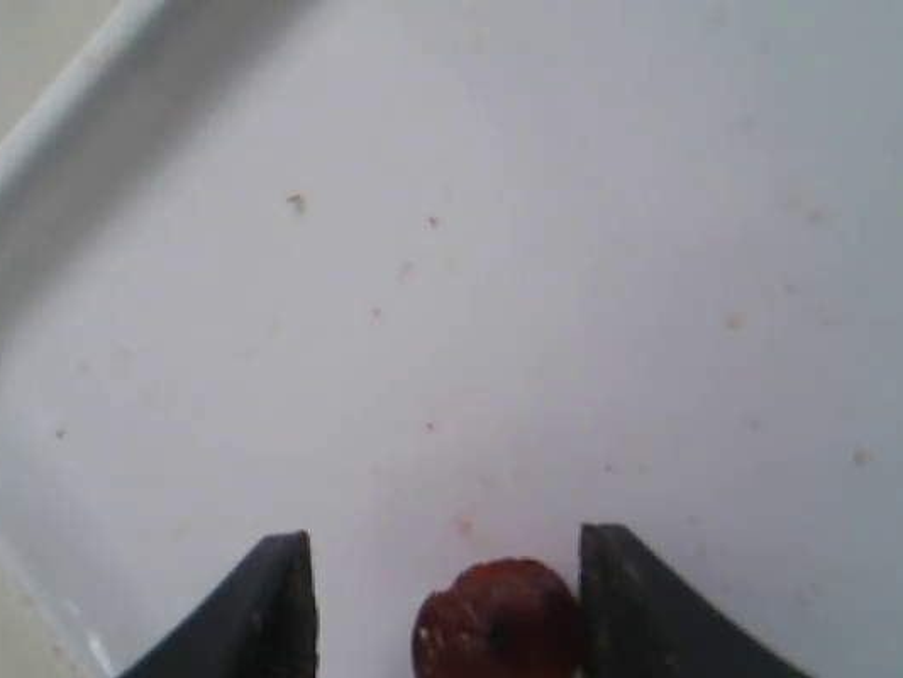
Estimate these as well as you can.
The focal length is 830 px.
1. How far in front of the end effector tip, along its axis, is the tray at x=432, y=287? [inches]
1.0 in from the fingertips.
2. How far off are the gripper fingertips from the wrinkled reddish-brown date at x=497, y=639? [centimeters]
1.7 cm, roughly.
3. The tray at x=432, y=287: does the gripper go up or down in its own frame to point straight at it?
Go up.
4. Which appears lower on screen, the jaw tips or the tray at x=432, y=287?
The jaw tips are lower in the image.
